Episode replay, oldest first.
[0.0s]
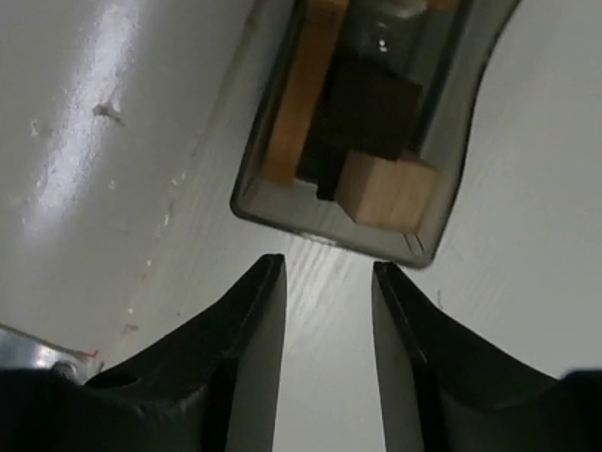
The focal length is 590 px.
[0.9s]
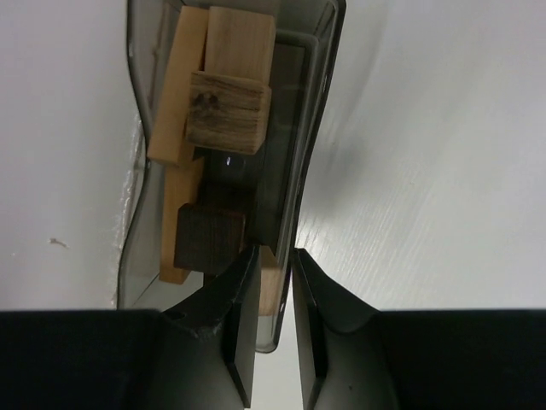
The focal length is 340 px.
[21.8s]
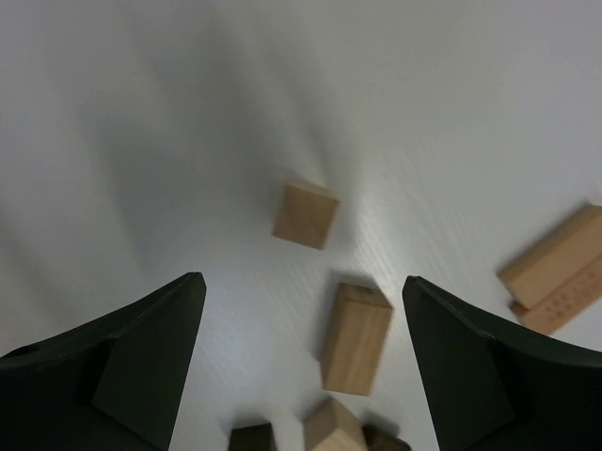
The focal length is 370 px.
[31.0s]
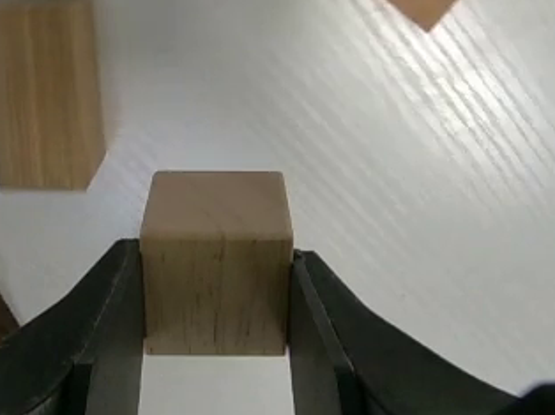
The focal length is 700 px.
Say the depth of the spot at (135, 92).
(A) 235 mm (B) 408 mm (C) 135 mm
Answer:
(A) 235 mm
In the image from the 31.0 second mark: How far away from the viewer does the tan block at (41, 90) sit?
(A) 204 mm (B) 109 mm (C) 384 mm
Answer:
(A) 204 mm
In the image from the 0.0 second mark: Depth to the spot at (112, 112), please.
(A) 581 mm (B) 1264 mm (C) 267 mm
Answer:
(C) 267 mm
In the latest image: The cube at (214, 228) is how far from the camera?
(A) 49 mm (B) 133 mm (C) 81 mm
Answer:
(B) 133 mm
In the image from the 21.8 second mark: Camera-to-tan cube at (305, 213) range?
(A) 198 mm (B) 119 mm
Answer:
(A) 198 mm
